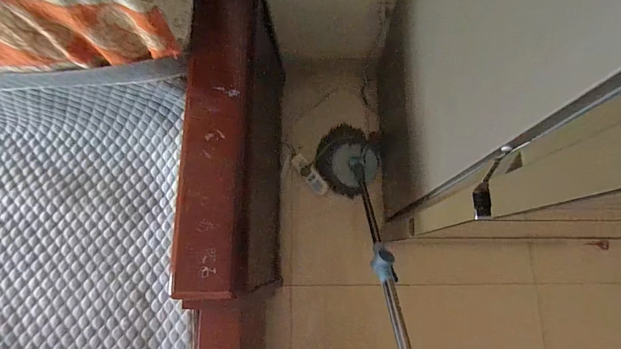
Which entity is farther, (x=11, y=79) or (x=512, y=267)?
(x=512, y=267)

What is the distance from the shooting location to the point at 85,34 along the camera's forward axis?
590 millimetres

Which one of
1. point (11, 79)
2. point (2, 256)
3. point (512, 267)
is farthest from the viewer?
point (512, 267)

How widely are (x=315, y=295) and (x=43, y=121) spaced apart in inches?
35.40

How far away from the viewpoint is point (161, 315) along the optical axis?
71.1 centimetres

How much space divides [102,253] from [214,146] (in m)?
0.39

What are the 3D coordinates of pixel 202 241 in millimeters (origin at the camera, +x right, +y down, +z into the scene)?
(-189, 117, 587)

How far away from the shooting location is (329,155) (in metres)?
1.14

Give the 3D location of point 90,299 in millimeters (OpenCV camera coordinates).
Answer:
(-478, 271, 728)

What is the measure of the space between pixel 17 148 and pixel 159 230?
1.382ft

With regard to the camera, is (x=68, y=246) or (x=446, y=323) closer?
(x=68, y=246)

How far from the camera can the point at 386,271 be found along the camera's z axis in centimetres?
73.6

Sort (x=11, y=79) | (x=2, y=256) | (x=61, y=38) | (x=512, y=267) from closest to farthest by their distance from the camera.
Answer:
(x=61, y=38)
(x=11, y=79)
(x=2, y=256)
(x=512, y=267)

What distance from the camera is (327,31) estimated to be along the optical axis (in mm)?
1187

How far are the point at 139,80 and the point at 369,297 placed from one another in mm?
900

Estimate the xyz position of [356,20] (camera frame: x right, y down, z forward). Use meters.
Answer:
(0.160, -0.532, 1.161)

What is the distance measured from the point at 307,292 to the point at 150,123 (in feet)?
2.34

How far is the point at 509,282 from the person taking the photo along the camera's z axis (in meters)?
1.06

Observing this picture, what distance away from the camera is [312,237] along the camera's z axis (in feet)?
3.74

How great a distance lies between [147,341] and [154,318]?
4.5 cm

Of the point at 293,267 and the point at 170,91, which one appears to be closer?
the point at 170,91

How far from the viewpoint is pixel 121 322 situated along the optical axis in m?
0.71

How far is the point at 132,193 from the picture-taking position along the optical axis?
0.78 metres
